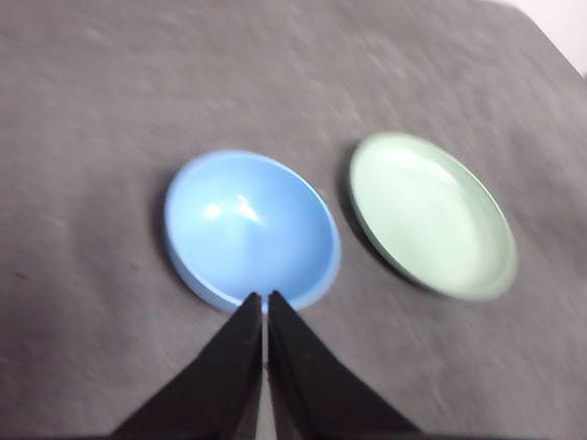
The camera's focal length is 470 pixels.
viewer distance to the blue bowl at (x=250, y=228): 39.8 cm
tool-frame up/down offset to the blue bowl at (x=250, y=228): Down 9.6 cm
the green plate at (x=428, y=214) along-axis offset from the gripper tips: 36.8 cm
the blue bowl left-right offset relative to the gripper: Left 1.4 cm
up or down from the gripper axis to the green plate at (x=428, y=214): Down
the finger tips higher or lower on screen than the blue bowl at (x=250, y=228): Lower
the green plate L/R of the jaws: Right
